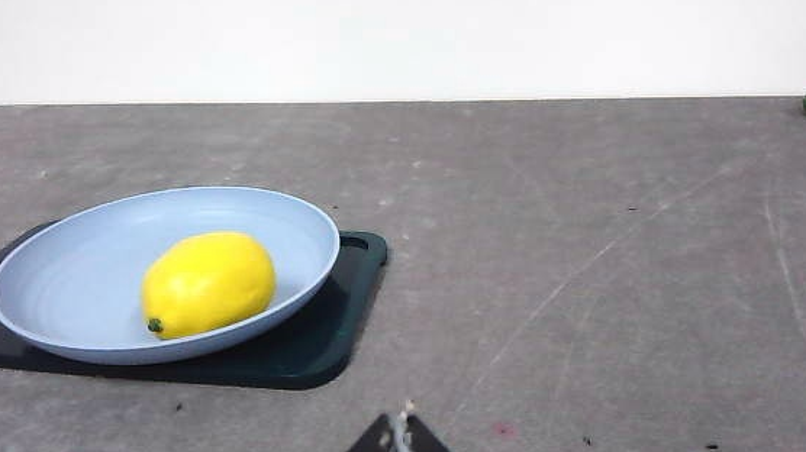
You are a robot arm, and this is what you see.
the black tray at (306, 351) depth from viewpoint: 34.8 centimeters
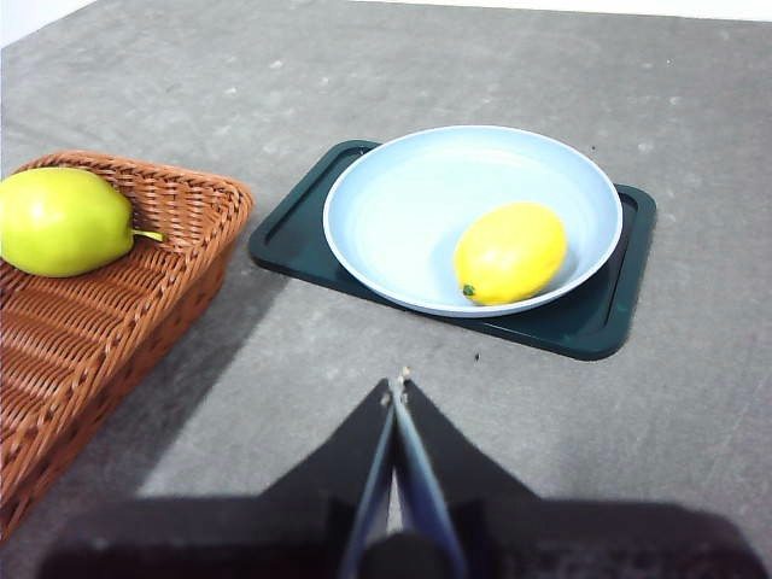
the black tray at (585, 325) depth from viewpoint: 32.1 centimeters
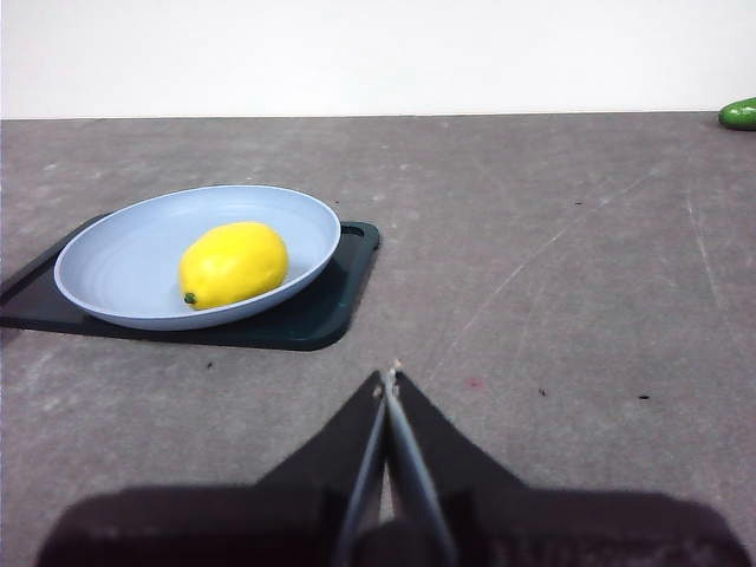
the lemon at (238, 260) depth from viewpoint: 32.6 centimeters
